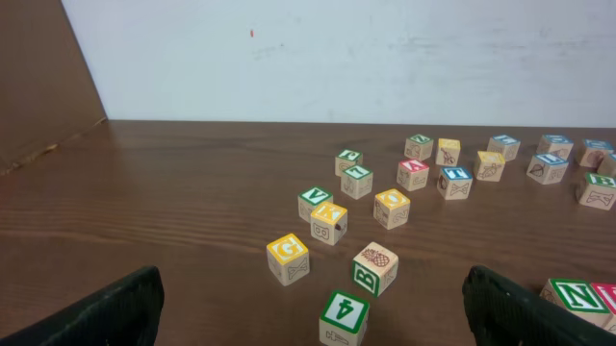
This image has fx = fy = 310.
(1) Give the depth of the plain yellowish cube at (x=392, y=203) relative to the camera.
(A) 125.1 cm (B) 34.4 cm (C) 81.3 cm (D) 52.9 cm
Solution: B
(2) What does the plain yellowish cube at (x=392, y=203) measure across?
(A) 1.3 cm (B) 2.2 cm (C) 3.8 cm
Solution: C
